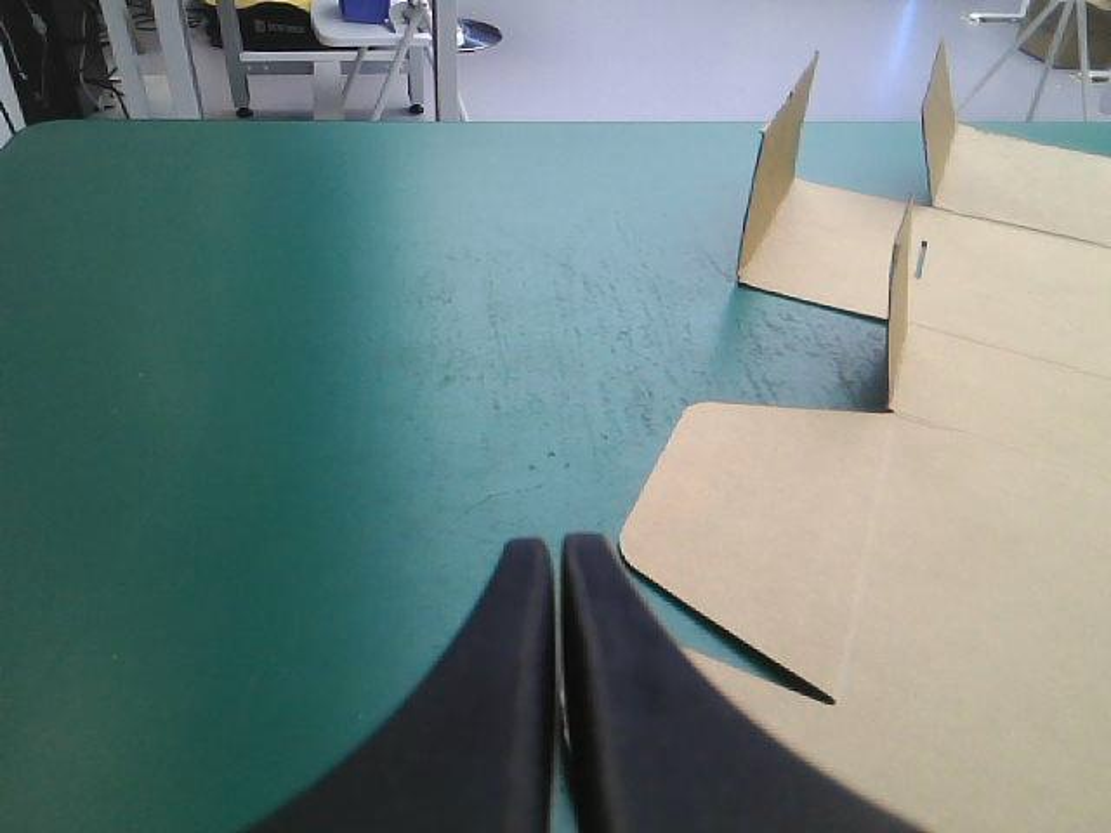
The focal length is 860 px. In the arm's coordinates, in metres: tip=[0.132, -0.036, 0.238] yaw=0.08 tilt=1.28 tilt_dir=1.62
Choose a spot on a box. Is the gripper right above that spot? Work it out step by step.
Box: pixel (901, 557)
Where the gripper would land: below the image
Gap right in the image ≈ 0.167 m
Gap up in the image ≈ 0.168 m
Image right, in the arm's axes = (cos(yaw), sin(yaw)) = (cos(0.08), sin(0.08)) = (0.997, 0.080)
Image up, in the arm's axes = (-sin(yaw), cos(yaw)) = (-0.080, 0.997)
Move = gap right × image right + gap up × image up = 0.167 × (0.997, 0.080) + 0.168 × (-0.080, 0.997) = (0.153, 0.181) m
Target = tip + move = (0.132, -0.036) + (0.153, 0.181) = (0.285, 0.145) m
Distance to move = √(0.153² + 0.181²) = 0.237 m
Lined up (within 0.02 m)? 0.237 ≥ 0.02, so no
